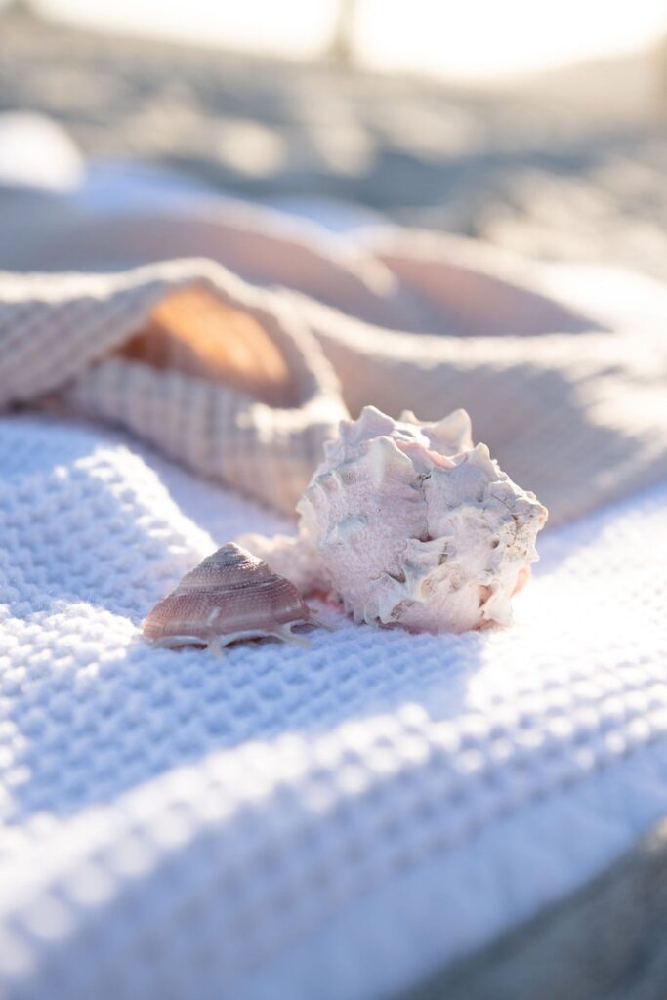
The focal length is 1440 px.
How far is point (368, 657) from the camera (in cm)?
39.4
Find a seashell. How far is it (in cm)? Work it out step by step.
Pixel: (410, 526)
Endpoints: (248, 538), (533, 544)
Apparent size = √((533 − 248)² + (544 − 538)²) = 285 px
Real size ≈ 8.0 cm
Distance = focal length × real size ÷ apparent size = 1440 × 8.0 ÷ 285 = 40.4 cm
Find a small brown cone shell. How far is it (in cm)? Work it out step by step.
Pixel: (227, 604)
Endpoints: (147, 616), (299, 594)
Apparent size = √((299 − 147)² + (616 − 594)²) = 154 px
Real size ≈ 4.3 cm
Distance = focal length × real size ÷ apparent size = 1440 × 4.3 ÷ 154 = 40.2 cm
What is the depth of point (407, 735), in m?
0.348
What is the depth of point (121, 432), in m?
0.531
